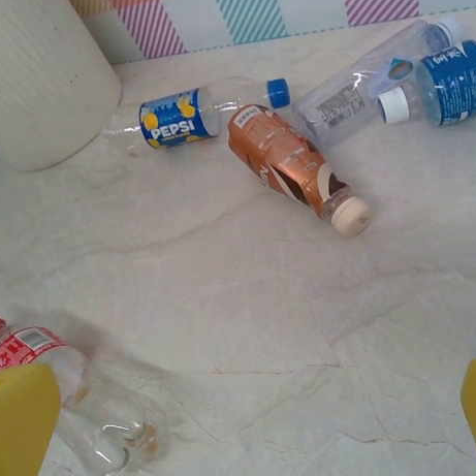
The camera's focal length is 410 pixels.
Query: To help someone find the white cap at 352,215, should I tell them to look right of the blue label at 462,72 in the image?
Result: No.
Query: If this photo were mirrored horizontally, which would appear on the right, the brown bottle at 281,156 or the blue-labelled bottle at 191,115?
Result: The blue-labelled bottle.
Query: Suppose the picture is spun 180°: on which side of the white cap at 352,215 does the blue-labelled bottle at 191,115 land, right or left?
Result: Right.
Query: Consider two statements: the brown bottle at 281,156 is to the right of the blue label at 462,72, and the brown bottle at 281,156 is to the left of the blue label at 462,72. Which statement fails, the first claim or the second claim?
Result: The first claim.
